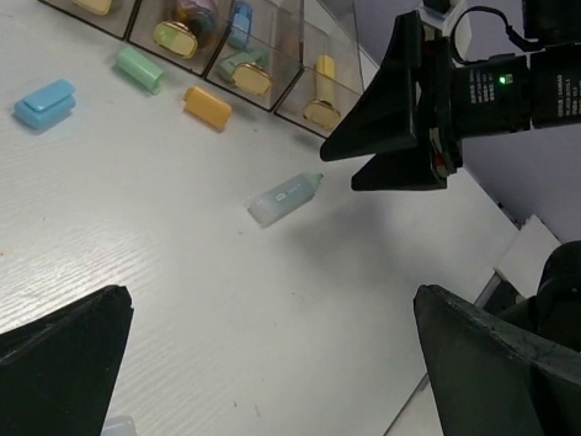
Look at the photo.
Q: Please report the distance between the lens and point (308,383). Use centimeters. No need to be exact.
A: Close to 35 cm.
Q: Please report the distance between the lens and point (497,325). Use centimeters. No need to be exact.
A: I'd say 10 cm.
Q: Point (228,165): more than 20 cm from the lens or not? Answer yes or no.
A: yes
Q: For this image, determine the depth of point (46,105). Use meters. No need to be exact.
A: Close to 0.35 m.
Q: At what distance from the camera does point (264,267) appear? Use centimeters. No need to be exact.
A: Around 39 cm.
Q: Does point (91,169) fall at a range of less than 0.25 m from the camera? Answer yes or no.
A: no
